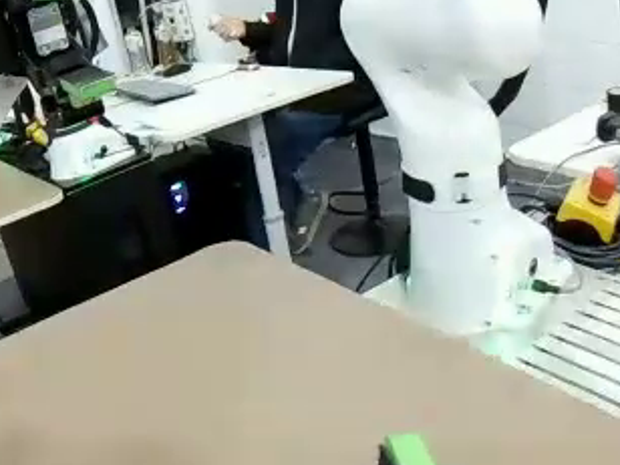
Is the surface at (558, 343) or the surface at (242, 103) the nearer one? Tell me briefly.
Answer:
Pretty sure it's the surface at (558, 343).
Is the surface at (369, 196) or the surface at (77, 345) the nearer one? Tell me briefly.
Answer:
Pretty sure it's the surface at (77, 345).
Is the surface at (95, 204) or the surface at (391, 105) the nearer one? Tell me briefly.
Answer:
Pretty sure it's the surface at (391, 105).
